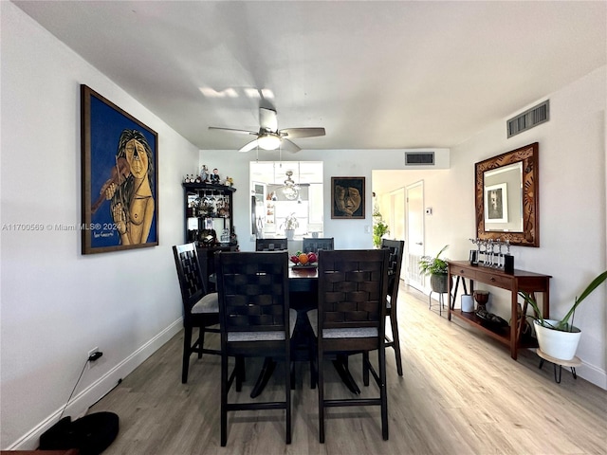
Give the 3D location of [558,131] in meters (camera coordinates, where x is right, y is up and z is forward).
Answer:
(2.45, 0.93, 2.39)

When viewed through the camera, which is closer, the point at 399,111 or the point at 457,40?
the point at 457,40

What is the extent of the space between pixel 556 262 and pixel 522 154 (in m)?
1.19

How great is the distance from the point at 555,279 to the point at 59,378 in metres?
4.16

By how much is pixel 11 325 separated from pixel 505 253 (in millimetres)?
4417

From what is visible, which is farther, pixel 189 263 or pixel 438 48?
pixel 189 263

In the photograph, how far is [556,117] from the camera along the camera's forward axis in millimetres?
2398

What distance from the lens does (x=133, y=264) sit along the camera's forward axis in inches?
95.1

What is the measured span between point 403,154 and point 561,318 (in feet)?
9.58

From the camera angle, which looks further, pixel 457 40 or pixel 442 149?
pixel 442 149

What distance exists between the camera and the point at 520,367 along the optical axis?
2.34 metres

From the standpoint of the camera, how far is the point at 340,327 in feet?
5.12

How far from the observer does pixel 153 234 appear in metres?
2.70

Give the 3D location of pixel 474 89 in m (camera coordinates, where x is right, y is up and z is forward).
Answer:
(1.59, 1.28, 2.31)

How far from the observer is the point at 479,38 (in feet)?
5.41

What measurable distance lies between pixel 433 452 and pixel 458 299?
296 centimetres

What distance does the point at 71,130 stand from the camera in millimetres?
1754

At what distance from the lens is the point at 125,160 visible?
2.26 metres

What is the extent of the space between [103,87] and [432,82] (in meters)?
2.80

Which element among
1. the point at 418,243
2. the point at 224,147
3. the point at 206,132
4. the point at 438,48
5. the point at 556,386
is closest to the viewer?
the point at 438,48

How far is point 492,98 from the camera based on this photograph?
2.48m

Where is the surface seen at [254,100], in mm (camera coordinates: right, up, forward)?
(-484, 1263, 2461)

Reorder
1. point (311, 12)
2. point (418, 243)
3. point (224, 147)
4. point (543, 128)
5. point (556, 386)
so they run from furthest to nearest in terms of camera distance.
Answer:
point (418, 243) > point (224, 147) > point (543, 128) > point (556, 386) > point (311, 12)
